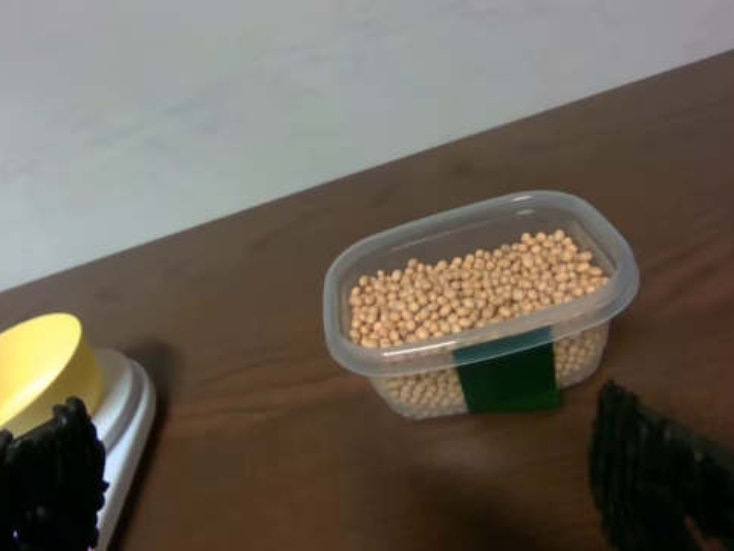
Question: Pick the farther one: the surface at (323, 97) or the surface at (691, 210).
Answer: The surface at (323, 97)

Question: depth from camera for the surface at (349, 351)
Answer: 247 millimeters

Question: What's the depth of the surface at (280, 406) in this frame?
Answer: 333 millimeters

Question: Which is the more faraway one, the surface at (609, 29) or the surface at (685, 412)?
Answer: The surface at (609, 29)

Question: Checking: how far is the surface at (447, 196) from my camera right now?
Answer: 495 millimeters

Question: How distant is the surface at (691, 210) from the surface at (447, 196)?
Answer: 201 millimeters

